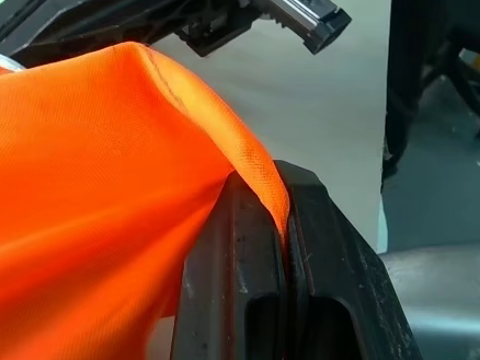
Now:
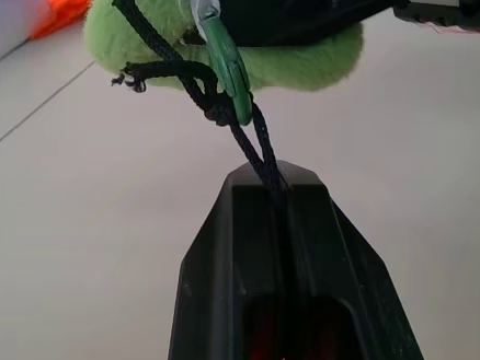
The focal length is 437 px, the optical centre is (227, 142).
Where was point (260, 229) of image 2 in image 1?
on the gripper
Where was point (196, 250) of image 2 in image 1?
on the gripper
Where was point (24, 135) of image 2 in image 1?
out of view
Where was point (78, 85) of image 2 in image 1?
out of view
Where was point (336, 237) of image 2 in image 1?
on the gripper
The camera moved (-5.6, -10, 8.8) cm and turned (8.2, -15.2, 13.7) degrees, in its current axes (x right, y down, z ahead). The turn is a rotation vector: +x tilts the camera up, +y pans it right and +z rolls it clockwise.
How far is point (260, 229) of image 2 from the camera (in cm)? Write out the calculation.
Same point in image 1: it moves with the camera, so can't triangulate
Depth by eye ~ 7.0 cm
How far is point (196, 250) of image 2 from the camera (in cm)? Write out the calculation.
Same point in image 1: it moves with the camera, so can't triangulate
Depth by eye ~ 7.0 cm
